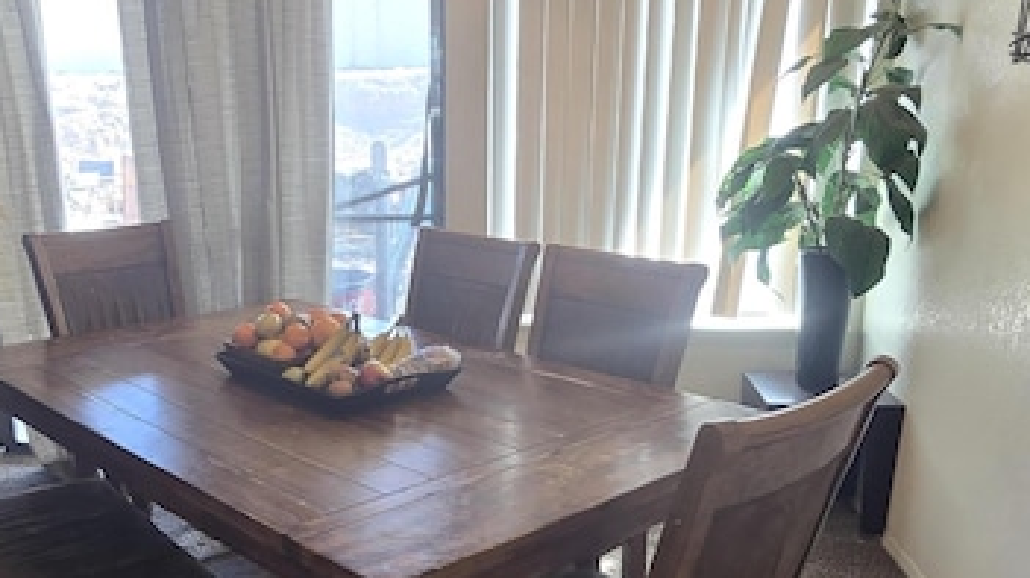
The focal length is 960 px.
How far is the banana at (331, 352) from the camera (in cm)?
196.3
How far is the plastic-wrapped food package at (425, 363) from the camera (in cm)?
195.6
